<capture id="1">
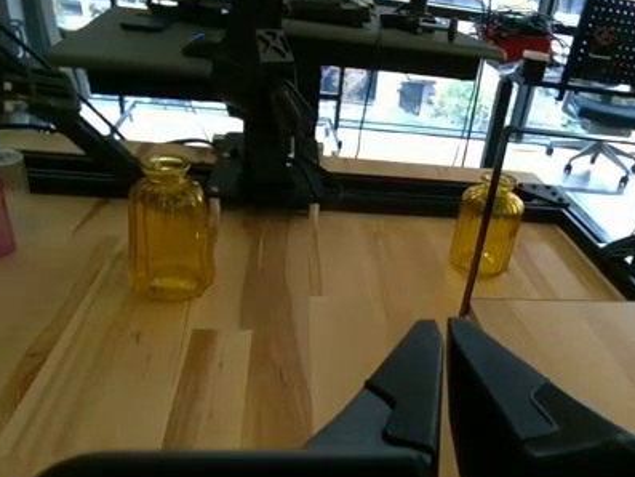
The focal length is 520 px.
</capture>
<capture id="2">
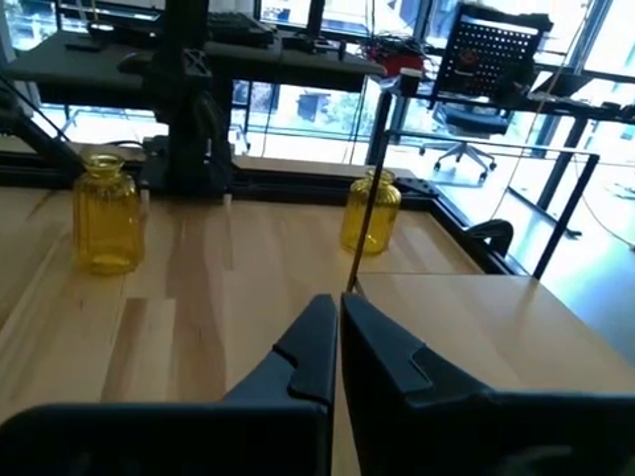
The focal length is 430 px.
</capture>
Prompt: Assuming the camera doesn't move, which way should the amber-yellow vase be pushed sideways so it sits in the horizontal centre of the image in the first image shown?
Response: right

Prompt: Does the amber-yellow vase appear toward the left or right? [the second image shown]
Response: left

